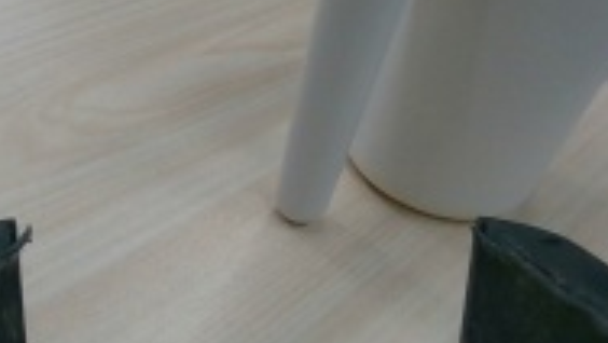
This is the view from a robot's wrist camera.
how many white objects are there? two
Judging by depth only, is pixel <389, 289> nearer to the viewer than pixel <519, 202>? yes
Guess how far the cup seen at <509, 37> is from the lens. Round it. Roughly 20 cm.
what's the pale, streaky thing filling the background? a light wood-grain surface
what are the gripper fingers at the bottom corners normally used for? they're used for grabbing and holding things.
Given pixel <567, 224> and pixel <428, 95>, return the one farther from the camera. The farther one is pixel <567, 224>.
